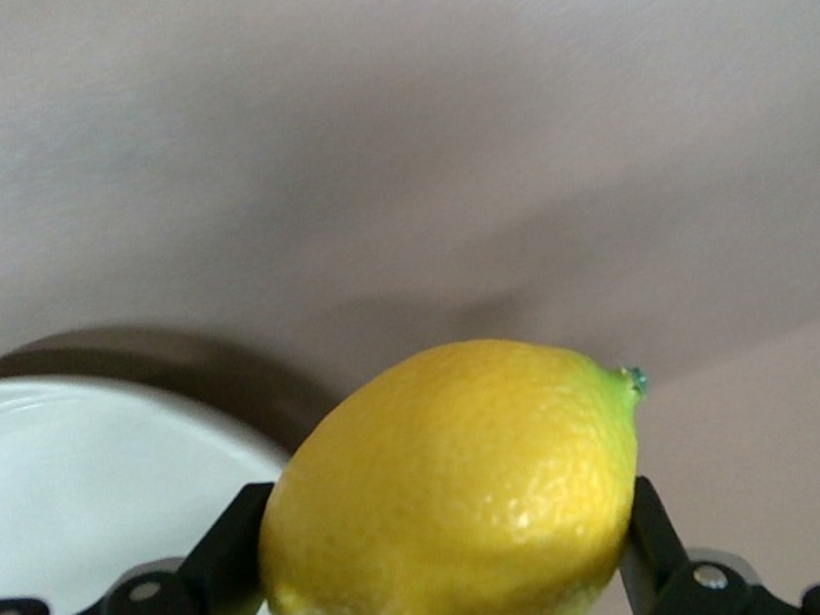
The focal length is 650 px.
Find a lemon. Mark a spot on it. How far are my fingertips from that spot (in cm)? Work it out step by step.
Where the fingertips would meet: at (447, 494), depth ≈ 16.4 cm
Lemon: at (447, 515), depth ≈ 11.2 cm
Ahead = object depth - fingertip depth = 11.2 - 16.4 = -5.2 cm
Right of the fingertips ≈ 0.3 cm
Down from the fingertips ≈ -1.5 cm
Distance = sqrt(ahead^2 + right^2 + down^2) = sqrt((-5.2)^2 + 0.3^2 + (-1.5)^2) = 5.4 cm
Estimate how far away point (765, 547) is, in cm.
25.3
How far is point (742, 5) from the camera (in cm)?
18.0
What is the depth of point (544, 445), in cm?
12.0
